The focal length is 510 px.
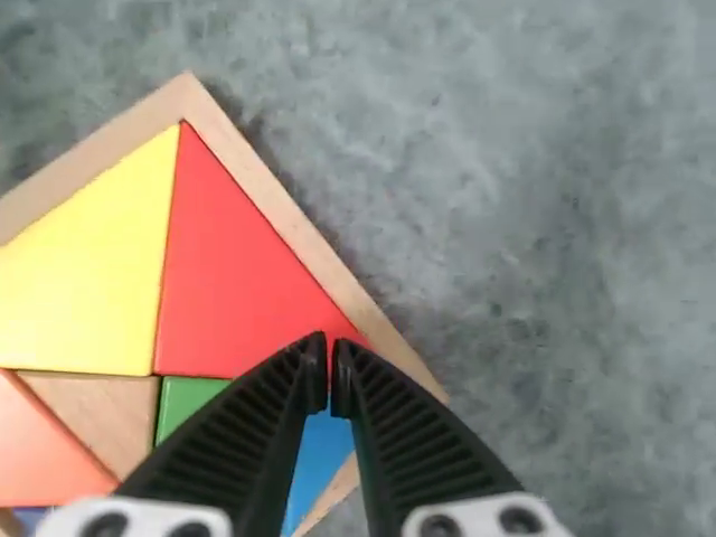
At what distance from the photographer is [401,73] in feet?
0.54

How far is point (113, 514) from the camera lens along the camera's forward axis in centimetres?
7.2

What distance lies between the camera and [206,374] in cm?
14.0

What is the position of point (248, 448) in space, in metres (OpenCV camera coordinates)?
(-0.018, 0.032, 0.089)

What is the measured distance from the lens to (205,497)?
0.08m

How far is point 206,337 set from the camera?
5.53 inches

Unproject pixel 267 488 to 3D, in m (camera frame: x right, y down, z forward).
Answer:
(-0.014, 0.038, 0.086)

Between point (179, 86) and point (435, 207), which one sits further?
point (435, 207)

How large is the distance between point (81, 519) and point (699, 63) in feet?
0.73

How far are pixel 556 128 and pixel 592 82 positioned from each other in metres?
0.02

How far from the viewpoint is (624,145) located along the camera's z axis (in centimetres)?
17.6

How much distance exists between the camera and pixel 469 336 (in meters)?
0.17

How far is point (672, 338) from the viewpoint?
178mm

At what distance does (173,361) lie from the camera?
0.454 feet

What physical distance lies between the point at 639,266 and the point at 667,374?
0.04 meters

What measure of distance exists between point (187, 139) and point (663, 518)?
0.656 ft

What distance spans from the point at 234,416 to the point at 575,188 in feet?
0.45

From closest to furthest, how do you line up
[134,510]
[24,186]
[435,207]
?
[134,510] < [24,186] < [435,207]

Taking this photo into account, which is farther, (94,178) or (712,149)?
(712,149)

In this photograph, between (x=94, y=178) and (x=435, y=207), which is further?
(x=435, y=207)

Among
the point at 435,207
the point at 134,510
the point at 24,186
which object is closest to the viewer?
the point at 134,510

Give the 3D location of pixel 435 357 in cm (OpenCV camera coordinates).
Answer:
(2.7, 3.1, 16.4)

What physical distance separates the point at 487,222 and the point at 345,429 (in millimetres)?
81
